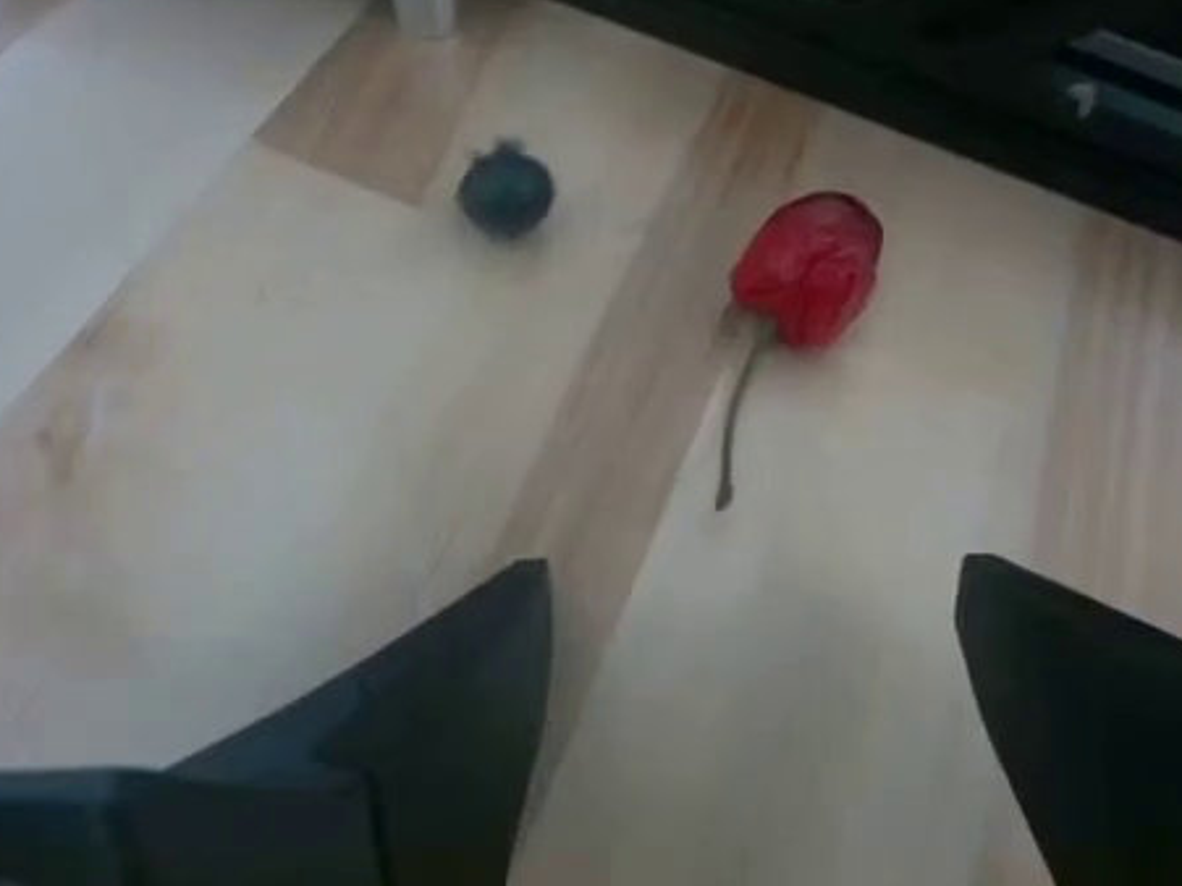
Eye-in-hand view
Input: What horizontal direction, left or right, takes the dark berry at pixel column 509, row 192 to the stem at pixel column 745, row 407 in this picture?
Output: Right
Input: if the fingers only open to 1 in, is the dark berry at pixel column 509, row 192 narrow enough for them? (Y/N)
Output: Y
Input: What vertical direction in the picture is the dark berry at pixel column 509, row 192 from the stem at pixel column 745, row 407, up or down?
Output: Up
